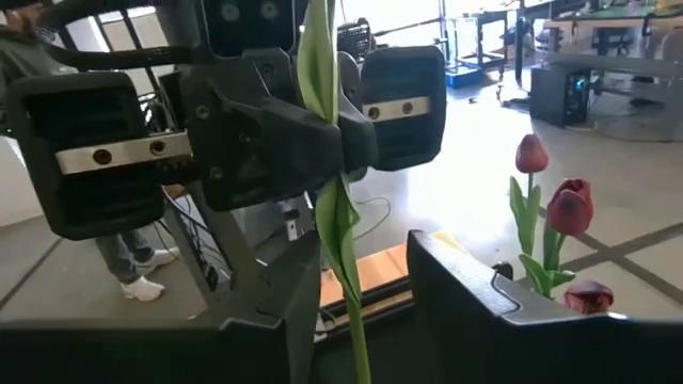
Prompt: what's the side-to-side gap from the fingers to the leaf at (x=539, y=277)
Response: right: 174 mm

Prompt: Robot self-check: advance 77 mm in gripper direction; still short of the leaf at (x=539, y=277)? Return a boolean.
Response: true

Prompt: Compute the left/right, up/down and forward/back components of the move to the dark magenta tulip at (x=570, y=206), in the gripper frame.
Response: right: 161 mm, then down: 46 mm, then forward: 139 mm

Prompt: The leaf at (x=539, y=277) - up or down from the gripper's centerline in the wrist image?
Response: down

